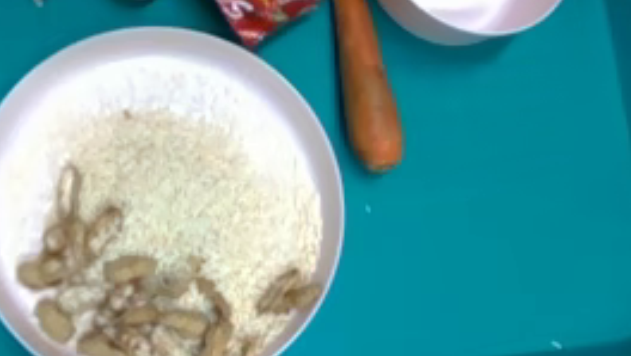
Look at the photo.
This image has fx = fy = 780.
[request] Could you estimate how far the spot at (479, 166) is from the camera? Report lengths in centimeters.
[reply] 45.3 cm from the camera.
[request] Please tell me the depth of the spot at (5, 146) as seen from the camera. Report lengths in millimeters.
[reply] Approximately 372 mm.
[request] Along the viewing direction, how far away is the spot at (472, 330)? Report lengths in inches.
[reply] The depth is 17.0 in.
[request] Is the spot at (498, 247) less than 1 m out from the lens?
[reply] Yes.
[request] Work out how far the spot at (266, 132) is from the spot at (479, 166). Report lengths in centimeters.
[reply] Around 12.7 cm, point to point.
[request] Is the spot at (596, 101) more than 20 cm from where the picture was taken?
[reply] Yes.
